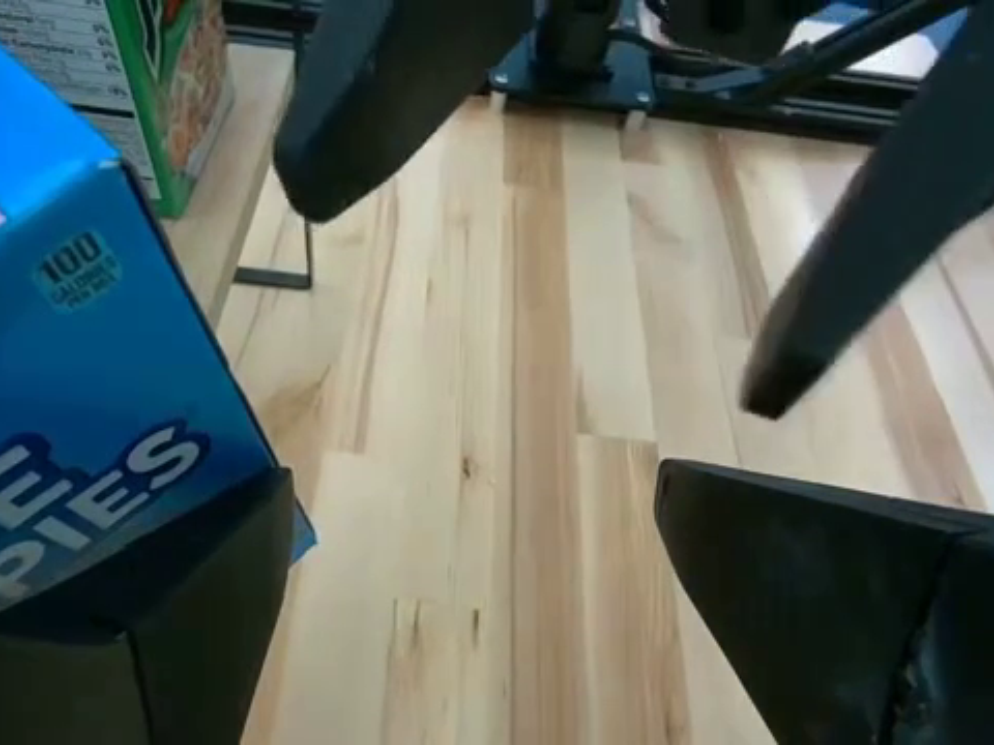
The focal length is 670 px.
- lateral/vertical alignment correction for the green cereal box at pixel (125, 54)
Use meters. Answer in a sentence.
- Aligning the claw with the green cereal box in the gripper's frame takes 0.084 m left and 0.075 m up.
- The green cereal box: how far in front of the fingers, along the direction the hand points, in meters? Answer in a sentence.
- Measured along the approach axis, the fingertips are short of the green cereal box by 0.093 m.
